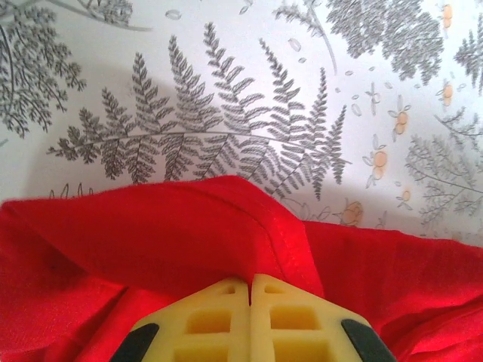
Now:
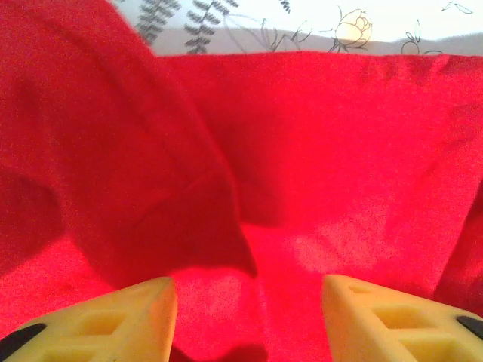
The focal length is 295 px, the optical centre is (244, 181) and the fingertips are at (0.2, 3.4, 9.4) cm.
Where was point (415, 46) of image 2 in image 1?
[382, 226]
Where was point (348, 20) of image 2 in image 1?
[350, 208]
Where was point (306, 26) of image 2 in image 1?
[327, 210]
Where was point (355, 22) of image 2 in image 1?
[354, 209]
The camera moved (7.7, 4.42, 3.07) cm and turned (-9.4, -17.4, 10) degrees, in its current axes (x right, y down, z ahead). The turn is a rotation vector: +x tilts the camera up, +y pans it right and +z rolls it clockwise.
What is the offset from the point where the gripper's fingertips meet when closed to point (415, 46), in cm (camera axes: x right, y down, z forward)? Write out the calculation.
Match in image 1: (382, 226)
Lens distortion: small
Corrected for the turn = (382, 226) rotated by (9.4, 17.4, -10) degrees = (515, 143)
Parallax in x = 515 - 415 = 100 px
Pixels from centre = 515 - 244 = 271 px
Depth = (focal length * move right - pixels from centre * move ahead) / parallax = (295 * 7.7 - 271 * 3.07) / 100 = (2271.5 - 831.97) / 100 = 1439.53 / 100 = 14.4 cm
Right of the camera ~ 8.5 cm
Down from the camera ~ -6.7 cm
Offset = (right, down, depth) - fingertips = (8.5, -6.7, 14.4) - (0.2, 3.4, 9.4) = (8.3, -10.1, 5.0) cm
If I closed now, would that point be between the fingertips? no
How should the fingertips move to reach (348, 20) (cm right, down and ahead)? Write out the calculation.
Match in image 1: (350, 208)
Lens distortion: small
Corrected for the turn = (350, 208) rotated by (9.4, 17.4, -10) degrees = (467, 129)
Parallax in x = 467 - 348 = 119 px
Pixels from centre = 467 - 244 = 223 px
Depth = (focal length * move right - pixels from centre * move ahead) / parallax = (295 * 7.7 - 223 * 3.07) / 119 = (2271.5 - 684.61) / 119 = 1586.89 / 119 = 13.3 cm
Right of the camera = (x - centre x) * depth / focal length = (348 - 244) * 13.3 / 295 = 4.7 cm
Down from the camera = (y - centre y) * depth / focal length = (20 - 181) * 13.3 / 295 = -7.3 cm
Offset = (right, down, depth) - fingertips = (4.7, -7.3, 13.3) - (0.2, 3.4, 9.4) = (4.5, -10.7, 3.9) cm
If I closed now, would that point be between the fingertips? no
